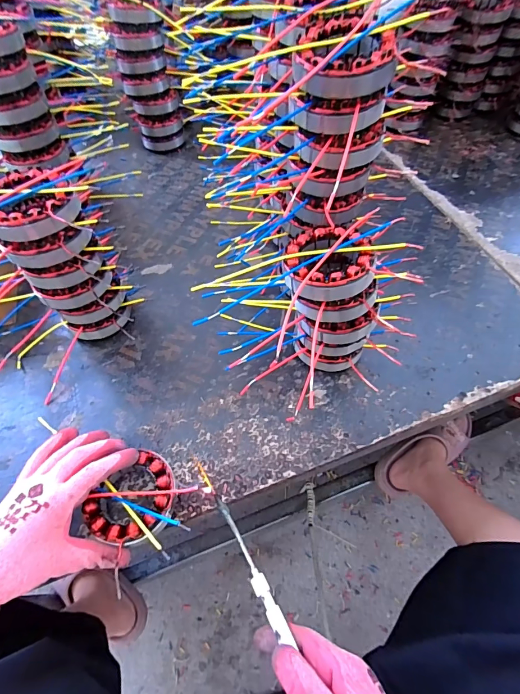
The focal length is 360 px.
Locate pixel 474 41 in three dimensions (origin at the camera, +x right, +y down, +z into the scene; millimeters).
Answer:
(386, -549, 656)

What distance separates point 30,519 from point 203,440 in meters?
0.173

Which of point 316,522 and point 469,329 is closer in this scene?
point 469,329

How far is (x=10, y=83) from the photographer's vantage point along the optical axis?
0.447 metres

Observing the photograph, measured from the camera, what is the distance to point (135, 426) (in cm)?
42.0

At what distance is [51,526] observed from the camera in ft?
0.983

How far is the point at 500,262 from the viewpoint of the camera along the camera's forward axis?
0.544 m

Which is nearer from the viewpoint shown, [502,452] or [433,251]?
[433,251]

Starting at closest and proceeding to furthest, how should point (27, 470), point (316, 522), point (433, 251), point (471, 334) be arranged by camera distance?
point (27, 470)
point (471, 334)
point (433, 251)
point (316, 522)

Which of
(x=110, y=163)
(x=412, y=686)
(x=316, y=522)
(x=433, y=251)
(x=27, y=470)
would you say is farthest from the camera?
(x=316, y=522)

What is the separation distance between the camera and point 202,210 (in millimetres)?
641

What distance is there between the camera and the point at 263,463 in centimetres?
39.4

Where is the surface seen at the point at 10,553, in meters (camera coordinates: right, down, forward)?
(-0.191, 0.158, 0.279)

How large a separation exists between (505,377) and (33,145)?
0.677m

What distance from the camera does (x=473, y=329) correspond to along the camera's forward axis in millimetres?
481

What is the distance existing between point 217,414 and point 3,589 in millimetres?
233

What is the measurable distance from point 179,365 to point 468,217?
52.0 centimetres

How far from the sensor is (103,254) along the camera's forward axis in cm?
42.1

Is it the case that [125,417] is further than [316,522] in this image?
No

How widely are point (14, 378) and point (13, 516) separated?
0.219 metres

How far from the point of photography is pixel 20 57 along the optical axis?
445 millimetres

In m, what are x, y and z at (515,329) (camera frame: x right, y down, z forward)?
(0.334, -0.023, 0.477)

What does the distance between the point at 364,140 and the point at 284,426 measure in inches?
11.87
